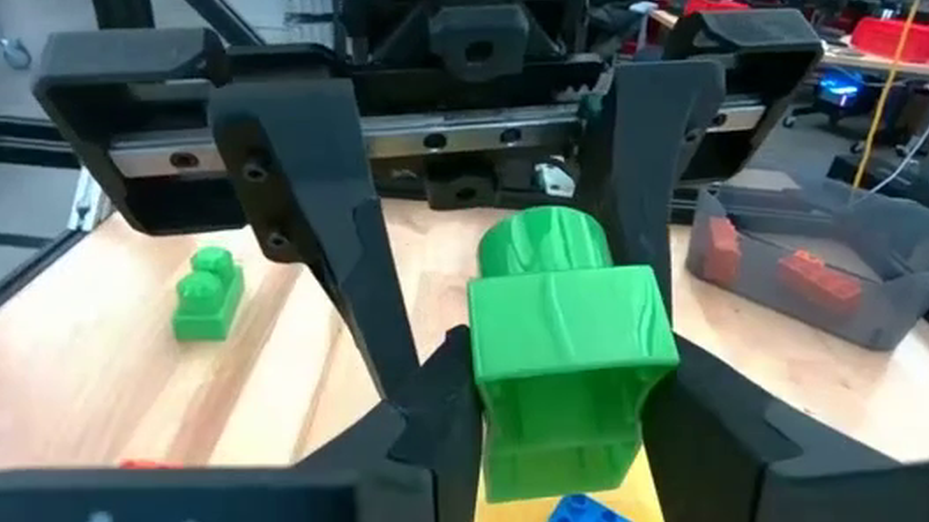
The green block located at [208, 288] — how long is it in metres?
Roughly 0.062 metres.
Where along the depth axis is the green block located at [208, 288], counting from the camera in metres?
It's about 0.358 metres away.
